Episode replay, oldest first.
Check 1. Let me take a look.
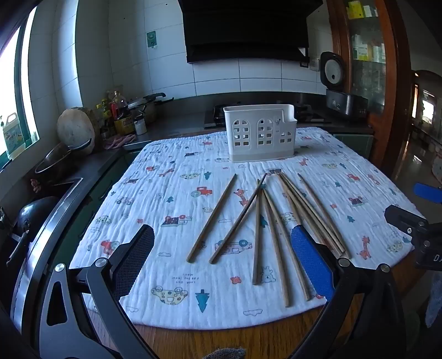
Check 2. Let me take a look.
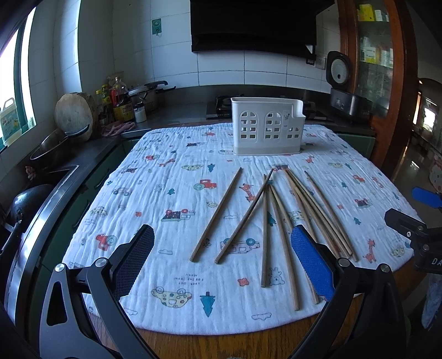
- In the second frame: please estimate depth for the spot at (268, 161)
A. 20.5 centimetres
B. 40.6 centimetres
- B
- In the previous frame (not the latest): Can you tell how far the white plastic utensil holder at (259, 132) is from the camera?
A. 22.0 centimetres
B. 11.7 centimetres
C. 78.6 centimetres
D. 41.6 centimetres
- D
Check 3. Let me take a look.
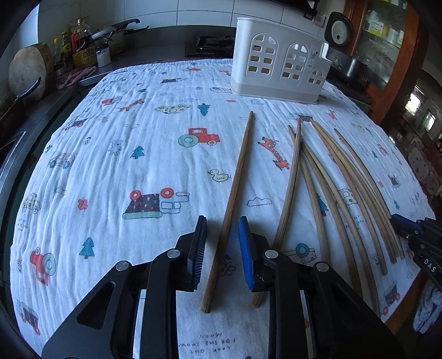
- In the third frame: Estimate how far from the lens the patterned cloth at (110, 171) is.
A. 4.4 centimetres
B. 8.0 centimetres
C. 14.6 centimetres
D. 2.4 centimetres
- C
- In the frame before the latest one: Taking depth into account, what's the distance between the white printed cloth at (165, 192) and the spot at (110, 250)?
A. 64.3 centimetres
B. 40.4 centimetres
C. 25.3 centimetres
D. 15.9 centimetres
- D
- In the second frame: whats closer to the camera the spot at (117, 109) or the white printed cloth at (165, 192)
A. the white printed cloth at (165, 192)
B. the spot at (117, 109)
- A
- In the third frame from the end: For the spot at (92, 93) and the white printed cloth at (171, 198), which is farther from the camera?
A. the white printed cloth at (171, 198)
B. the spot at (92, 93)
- B
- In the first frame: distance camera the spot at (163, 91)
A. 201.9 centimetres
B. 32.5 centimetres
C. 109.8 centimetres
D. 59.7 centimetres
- C
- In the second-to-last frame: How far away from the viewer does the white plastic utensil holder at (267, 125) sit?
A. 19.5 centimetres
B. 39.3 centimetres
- B
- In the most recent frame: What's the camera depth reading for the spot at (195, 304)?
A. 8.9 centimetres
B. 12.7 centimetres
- A
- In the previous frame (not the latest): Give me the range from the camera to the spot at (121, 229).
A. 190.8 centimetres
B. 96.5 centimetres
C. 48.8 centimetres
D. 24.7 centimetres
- D
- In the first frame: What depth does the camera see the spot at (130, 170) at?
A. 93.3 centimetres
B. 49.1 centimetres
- B
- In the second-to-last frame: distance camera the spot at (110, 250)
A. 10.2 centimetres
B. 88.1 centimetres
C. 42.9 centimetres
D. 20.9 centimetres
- D
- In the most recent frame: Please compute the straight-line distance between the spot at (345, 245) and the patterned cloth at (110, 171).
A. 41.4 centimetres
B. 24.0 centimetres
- B
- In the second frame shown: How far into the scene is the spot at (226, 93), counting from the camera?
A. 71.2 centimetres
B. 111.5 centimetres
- B
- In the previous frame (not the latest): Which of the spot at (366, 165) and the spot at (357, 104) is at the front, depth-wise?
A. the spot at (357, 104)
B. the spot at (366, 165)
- B
